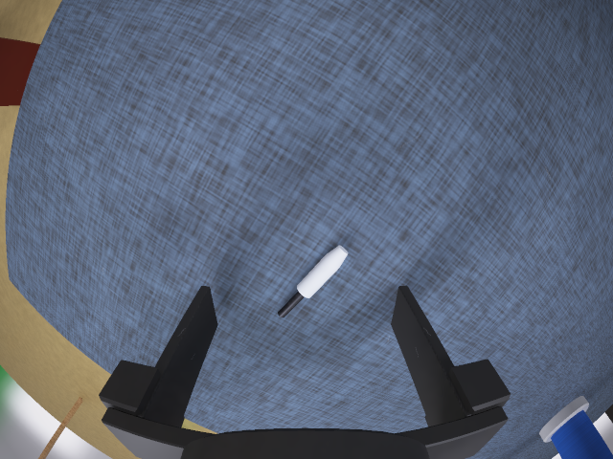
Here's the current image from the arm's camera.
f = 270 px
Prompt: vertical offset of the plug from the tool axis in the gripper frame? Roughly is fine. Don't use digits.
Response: up: two centimetres

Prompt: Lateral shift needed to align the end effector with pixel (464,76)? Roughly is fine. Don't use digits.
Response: right: seven centimetres

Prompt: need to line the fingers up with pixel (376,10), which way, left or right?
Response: right

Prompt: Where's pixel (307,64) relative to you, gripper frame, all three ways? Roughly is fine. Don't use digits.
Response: right: zero centimetres, up: eleven centimetres, forward: one centimetre

